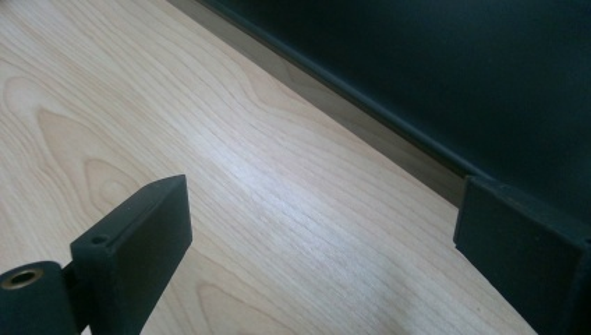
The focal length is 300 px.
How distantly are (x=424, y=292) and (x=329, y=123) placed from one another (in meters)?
0.10

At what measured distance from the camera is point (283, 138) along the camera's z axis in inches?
7.21

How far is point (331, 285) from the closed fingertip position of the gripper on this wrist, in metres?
0.06

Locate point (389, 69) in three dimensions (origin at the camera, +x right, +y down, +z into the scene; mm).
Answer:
(58, -60, 184)

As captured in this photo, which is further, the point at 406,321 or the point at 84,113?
the point at 84,113

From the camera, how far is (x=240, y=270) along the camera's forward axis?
0.15 meters

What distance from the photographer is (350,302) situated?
14.0 cm

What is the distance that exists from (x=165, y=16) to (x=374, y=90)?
18.0cm

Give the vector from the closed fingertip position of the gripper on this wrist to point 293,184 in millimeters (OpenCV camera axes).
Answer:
(-10, 3, 56)

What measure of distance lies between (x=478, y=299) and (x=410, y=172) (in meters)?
0.07

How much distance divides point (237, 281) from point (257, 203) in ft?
0.13

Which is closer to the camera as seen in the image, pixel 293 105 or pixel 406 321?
pixel 406 321

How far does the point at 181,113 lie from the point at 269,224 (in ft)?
0.31

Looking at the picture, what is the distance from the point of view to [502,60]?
16.8cm

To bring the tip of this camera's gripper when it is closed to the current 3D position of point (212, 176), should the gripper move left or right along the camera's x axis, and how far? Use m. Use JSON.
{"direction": "left", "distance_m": 0.056}

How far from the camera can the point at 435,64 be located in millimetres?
178

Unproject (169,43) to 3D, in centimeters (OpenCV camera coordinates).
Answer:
(-9.4, -9.3, 22.6)

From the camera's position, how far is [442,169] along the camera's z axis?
0.17 m

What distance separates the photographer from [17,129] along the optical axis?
0.20 meters

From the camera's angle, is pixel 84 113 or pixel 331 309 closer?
pixel 331 309

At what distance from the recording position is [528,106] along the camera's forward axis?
0.16 metres

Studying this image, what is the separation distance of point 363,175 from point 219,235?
3.32 inches

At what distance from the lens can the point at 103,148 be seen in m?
0.19

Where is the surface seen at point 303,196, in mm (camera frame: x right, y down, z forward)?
(4, 16, 164)

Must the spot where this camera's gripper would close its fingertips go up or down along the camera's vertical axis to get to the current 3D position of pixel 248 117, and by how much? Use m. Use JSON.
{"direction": "up", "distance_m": 0.038}
